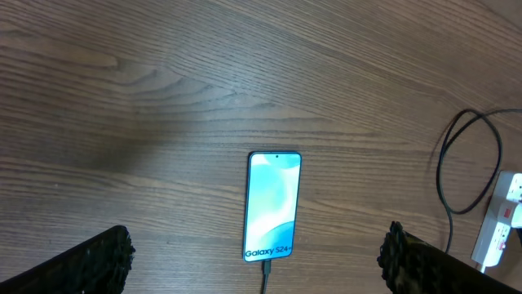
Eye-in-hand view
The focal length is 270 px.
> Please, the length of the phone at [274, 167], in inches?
6.2 inches
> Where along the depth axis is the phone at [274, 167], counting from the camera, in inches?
14.0 inches
